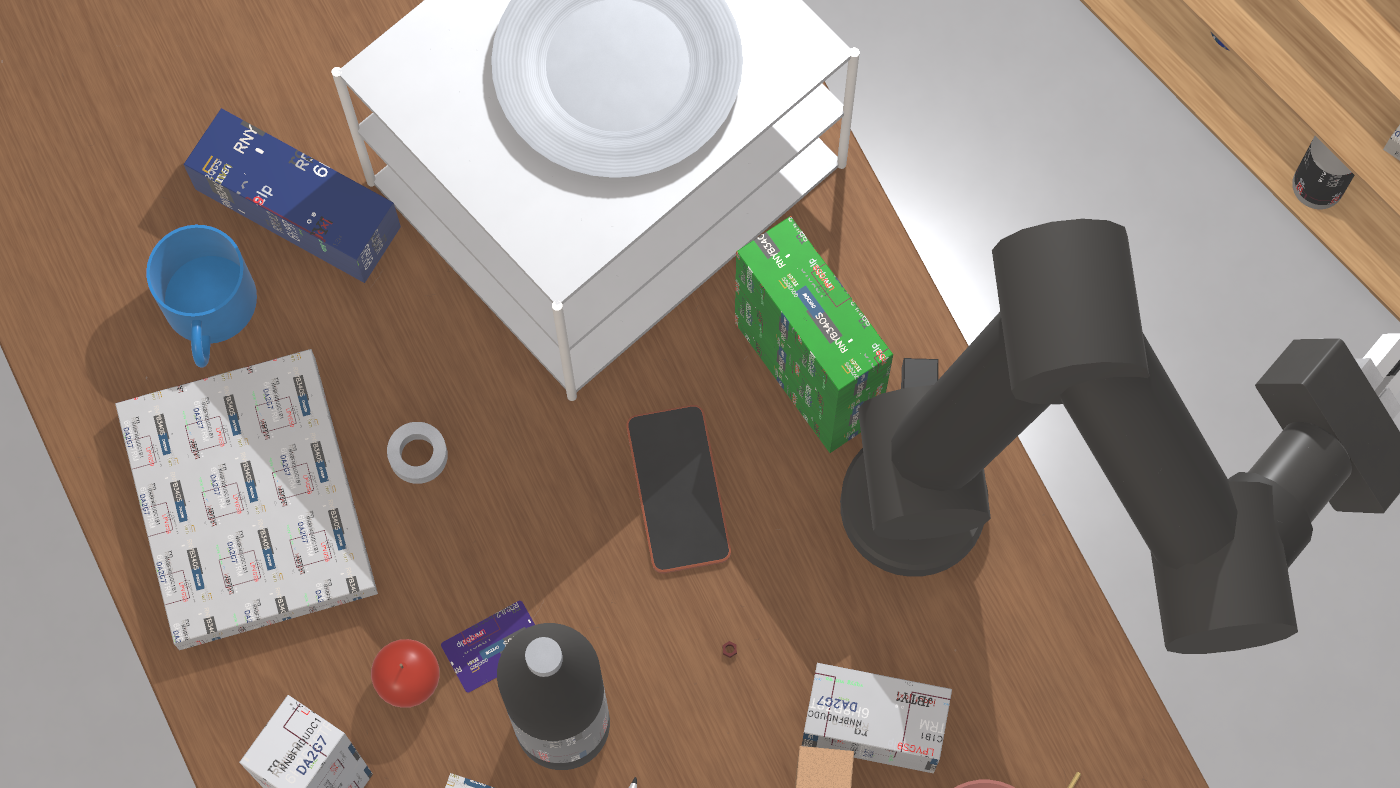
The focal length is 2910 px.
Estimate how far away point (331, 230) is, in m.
2.754
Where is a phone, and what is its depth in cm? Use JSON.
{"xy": [678, 489], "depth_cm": 274.2}
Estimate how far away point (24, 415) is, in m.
3.475
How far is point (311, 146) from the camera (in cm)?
285.3
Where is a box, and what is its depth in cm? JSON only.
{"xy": [292, 195], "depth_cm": 276.4}
